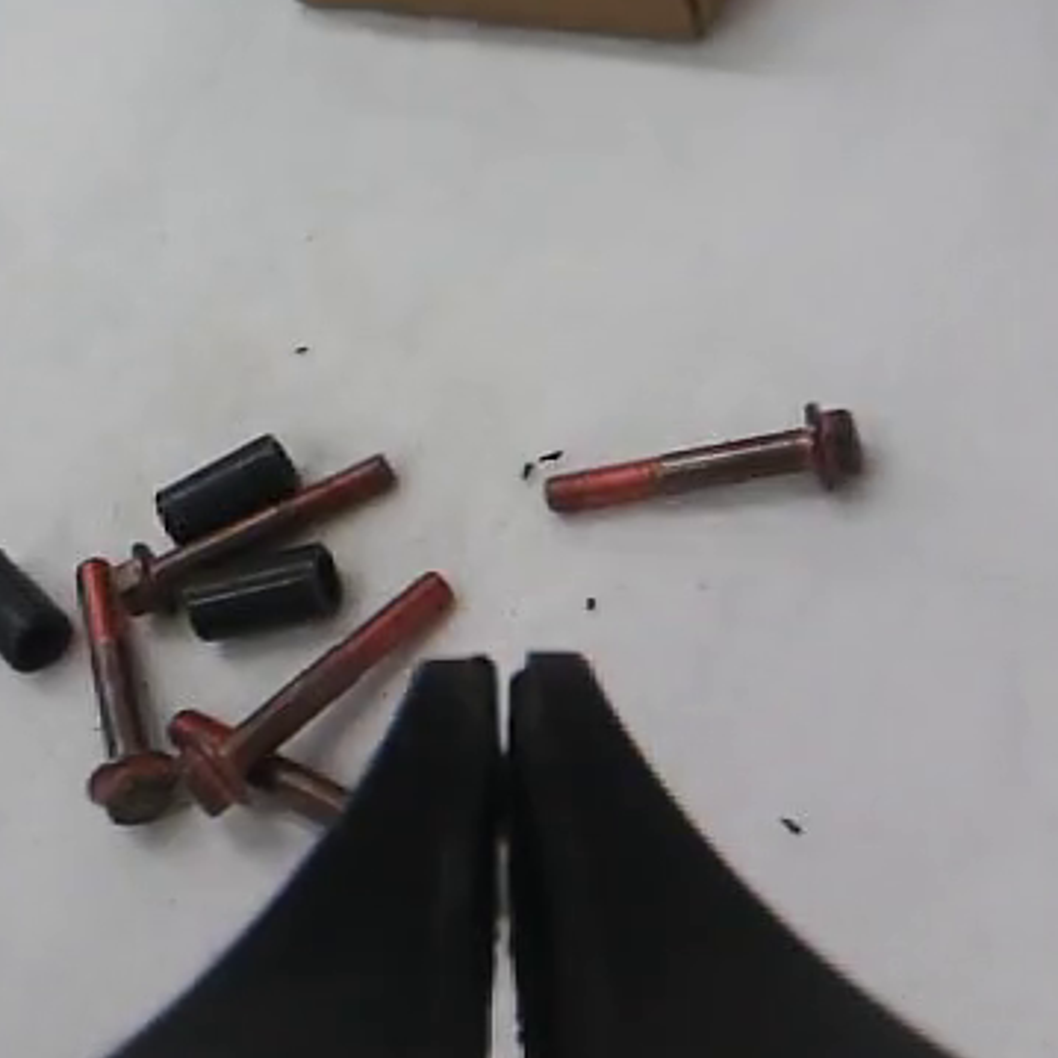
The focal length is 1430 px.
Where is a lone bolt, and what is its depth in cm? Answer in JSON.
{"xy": [702, 461], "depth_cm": 33.4}
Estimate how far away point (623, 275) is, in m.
0.383
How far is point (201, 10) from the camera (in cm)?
50.3
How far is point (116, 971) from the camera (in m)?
0.316
